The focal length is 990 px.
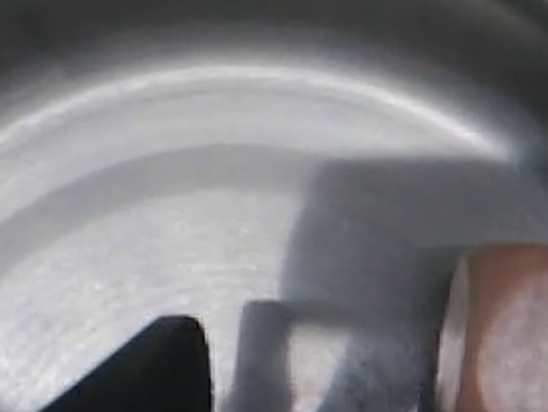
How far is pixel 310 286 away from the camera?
153 mm

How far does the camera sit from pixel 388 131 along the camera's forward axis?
15.1 centimetres

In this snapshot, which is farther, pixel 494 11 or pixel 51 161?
pixel 51 161

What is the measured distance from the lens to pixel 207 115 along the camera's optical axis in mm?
156

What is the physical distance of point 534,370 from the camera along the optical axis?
4.65 inches

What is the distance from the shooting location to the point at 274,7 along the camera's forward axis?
0.142 m

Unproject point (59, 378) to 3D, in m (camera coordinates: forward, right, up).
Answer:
(0.157, -0.031, -0.026)

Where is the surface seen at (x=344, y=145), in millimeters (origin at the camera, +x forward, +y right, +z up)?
(153, 11, 9)

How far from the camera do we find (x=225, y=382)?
0.100 meters

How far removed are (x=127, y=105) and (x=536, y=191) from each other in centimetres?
6.4

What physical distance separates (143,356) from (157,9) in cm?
5.9

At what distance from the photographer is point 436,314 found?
150 mm

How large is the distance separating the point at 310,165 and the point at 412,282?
0.079 feet

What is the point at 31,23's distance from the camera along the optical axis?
0.144 m

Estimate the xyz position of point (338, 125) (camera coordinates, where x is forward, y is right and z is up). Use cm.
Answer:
(15.3, 1.0, 1.2)

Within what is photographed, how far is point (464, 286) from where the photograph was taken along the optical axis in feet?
0.415

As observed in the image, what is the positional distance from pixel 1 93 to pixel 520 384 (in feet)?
0.285

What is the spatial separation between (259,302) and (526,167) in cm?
4.5

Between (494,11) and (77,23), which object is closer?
(494,11)
